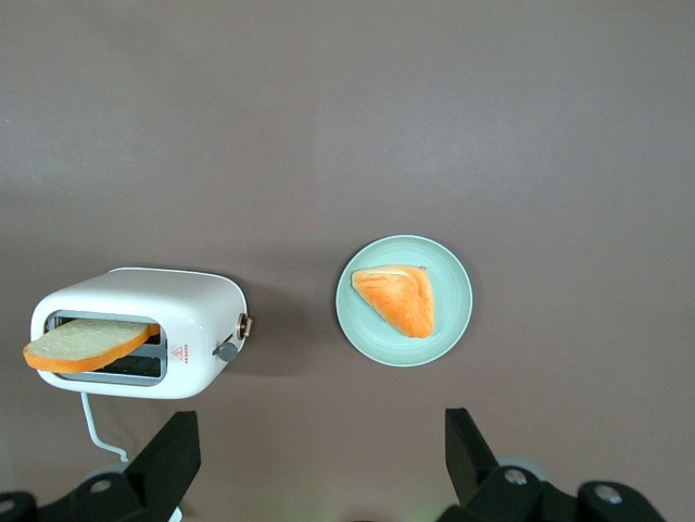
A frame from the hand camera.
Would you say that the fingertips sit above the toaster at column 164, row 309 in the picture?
No
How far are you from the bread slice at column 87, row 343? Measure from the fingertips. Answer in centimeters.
41 centimeters
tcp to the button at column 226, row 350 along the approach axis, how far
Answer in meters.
0.34 meters
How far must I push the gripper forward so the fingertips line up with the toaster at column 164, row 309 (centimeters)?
33 centimeters
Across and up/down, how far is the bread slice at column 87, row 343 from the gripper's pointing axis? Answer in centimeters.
Left: 28 centimeters; down: 7 centimeters
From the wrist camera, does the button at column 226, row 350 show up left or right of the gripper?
Left
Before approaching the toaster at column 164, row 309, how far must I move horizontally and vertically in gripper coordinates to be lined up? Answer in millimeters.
Left: 211 millimeters; down: 44 millimeters
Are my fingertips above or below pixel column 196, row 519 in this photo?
Above
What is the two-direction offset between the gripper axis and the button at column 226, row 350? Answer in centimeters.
Left: 15 centimeters; down: 10 centimeters
